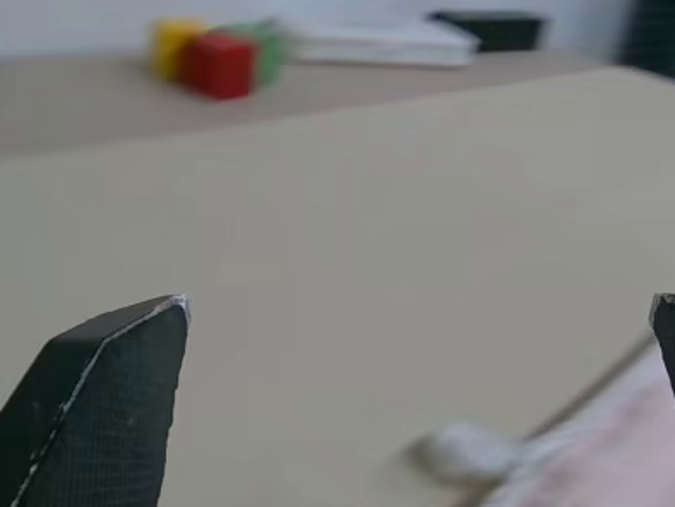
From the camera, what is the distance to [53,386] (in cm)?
6.9

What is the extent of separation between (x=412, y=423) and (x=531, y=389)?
50 millimetres

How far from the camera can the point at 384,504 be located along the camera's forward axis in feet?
0.601

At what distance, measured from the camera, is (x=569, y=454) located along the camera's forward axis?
0.679 feet

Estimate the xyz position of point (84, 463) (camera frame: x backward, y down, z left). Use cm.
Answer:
(-6.8, 2.1, 2.5)

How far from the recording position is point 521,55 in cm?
79.6

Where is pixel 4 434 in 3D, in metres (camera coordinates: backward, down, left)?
(-0.064, 0.017, 0.031)

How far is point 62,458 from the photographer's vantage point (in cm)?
6.4

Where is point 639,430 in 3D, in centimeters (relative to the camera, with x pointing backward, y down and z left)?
(-22.1, 6.0, -10.2)

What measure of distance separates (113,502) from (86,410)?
1.2 centimetres

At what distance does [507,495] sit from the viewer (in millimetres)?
190

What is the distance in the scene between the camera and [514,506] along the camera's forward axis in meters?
0.186

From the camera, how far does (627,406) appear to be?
0.759ft

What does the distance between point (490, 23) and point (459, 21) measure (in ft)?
0.156

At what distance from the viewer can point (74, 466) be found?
66mm
